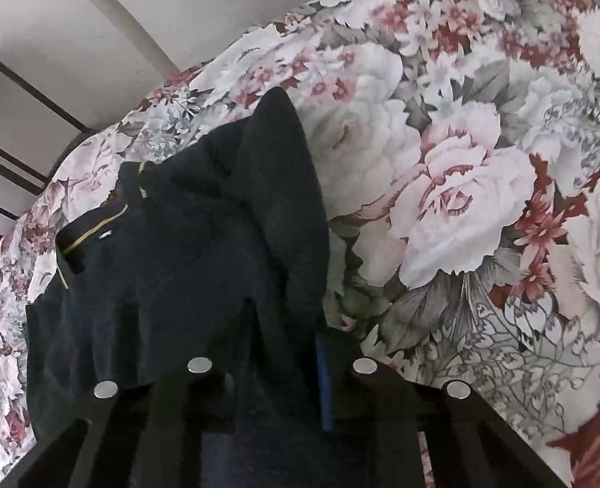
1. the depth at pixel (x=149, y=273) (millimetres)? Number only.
183
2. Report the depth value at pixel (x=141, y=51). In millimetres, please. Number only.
378
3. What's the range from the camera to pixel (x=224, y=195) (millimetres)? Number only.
164
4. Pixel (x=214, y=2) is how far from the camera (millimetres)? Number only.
460
